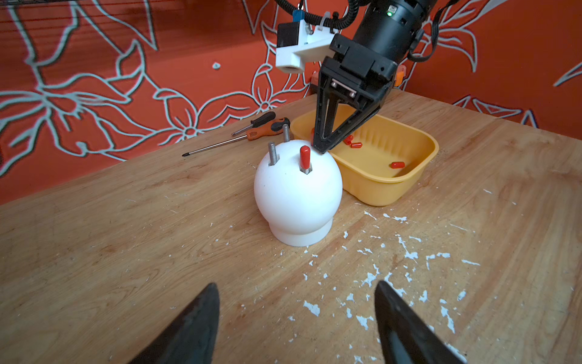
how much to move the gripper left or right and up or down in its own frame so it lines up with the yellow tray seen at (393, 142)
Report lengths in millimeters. right: 197 / down: 39
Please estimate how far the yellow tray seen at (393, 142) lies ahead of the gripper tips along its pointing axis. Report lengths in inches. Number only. 13.0
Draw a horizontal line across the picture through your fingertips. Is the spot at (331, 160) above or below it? above
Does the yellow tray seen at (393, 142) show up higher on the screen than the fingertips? yes
